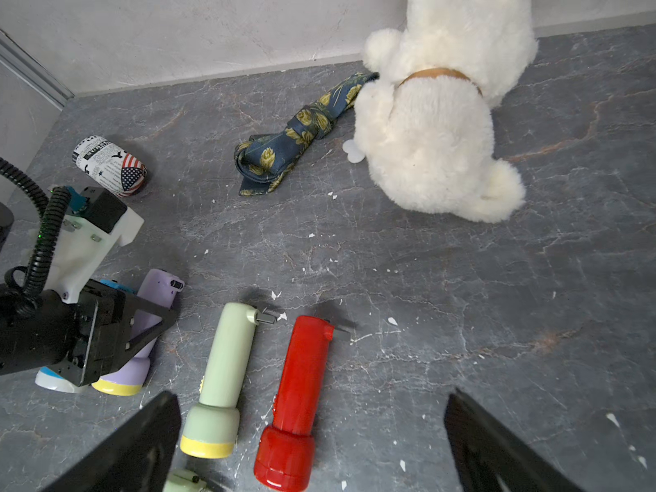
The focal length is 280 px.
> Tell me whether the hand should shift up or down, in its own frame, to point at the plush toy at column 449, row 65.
It's up.
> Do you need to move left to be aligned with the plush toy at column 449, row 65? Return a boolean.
false
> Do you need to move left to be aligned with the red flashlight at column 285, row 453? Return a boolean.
true
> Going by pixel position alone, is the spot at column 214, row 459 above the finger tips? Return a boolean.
False.
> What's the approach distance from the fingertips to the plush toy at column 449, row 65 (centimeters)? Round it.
Approx. 21cm.
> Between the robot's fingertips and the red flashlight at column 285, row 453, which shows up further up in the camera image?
In the camera image, the robot's fingertips appear further up.
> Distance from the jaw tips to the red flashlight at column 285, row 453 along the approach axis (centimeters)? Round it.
That'd be 6cm.
